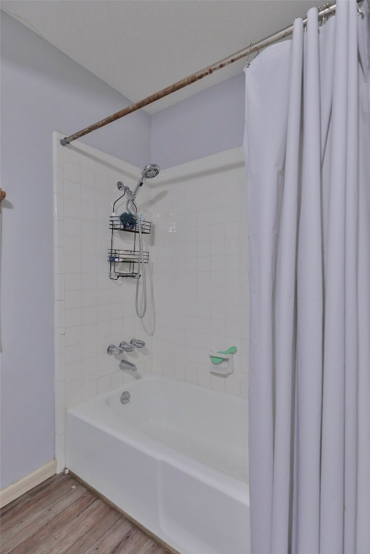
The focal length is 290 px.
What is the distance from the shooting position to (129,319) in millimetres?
2166

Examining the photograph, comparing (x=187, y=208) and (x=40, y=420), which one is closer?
(x=40, y=420)

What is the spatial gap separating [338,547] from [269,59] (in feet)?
5.00

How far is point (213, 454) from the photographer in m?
1.86

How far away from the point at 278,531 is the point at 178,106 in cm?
249

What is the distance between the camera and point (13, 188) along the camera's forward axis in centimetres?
152

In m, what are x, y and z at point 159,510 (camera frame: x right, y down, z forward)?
(-0.11, 1.03, 1.29)

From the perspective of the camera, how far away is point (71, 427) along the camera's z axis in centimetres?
170

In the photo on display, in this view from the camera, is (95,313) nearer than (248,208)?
No

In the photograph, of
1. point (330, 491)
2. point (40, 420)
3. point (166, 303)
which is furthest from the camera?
point (166, 303)

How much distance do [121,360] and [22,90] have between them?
5.62 feet

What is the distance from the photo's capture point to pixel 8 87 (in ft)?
4.93

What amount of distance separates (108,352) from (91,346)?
0.15 m

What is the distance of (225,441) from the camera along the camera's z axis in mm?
1888

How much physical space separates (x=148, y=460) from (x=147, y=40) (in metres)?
2.17

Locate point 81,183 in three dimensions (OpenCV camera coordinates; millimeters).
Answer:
(-650, -588, 1841)

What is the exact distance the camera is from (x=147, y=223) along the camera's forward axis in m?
2.22

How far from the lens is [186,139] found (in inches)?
86.1

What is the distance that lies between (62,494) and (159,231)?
1755mm

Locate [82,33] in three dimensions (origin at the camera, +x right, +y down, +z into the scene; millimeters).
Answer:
(-559, -1330, 1601)

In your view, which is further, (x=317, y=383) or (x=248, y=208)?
(x=248, y=208)

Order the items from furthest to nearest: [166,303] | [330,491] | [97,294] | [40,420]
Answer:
1. [166,303]
2. [97,294]
3. [40,420]
4. [330,491]

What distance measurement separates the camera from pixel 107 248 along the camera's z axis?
2002 mm
